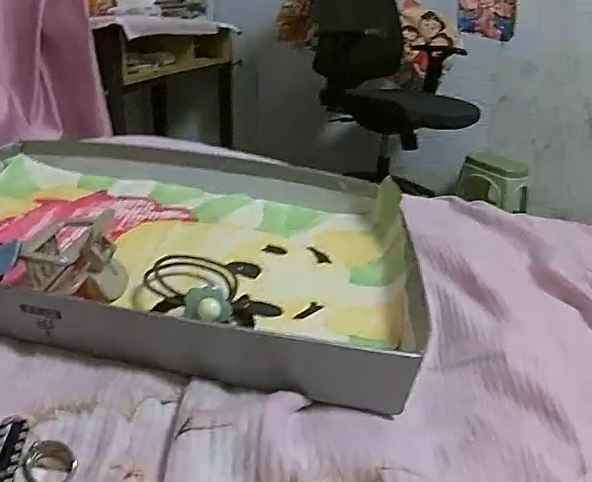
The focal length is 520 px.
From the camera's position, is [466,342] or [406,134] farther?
[406,134]

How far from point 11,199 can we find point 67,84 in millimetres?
700

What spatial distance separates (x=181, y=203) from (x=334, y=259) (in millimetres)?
137

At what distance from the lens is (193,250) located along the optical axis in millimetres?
346

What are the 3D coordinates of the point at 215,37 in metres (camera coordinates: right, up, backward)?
(-0.258, 0.770, -1.832)

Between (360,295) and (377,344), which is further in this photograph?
(360,295)

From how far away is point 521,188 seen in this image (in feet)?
6.28

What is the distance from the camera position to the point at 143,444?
0.18 metres

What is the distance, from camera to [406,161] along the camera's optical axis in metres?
2.17

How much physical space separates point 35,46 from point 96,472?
102.5 cm

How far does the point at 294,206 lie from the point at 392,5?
1746 millimetres

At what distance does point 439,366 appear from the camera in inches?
10.91

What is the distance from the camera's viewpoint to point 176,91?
216.0 centimetres

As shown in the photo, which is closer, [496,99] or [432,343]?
[432,343]

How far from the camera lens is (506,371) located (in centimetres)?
26.6

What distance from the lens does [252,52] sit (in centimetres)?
208.6

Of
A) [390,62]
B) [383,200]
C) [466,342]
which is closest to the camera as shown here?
[466,342]

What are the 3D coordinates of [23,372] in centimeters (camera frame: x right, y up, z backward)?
(-12.7, -5.9, -21.3)

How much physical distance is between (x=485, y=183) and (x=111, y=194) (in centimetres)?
176.4

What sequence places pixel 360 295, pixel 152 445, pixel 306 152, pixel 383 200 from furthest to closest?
1. pixel 306 152
2. pixel 383 200
3. pixel 360 295
4. pixel 152 445

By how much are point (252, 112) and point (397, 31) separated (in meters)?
0.71

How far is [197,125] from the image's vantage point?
2.21 m

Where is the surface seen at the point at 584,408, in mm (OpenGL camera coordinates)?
(163, -78, -242)
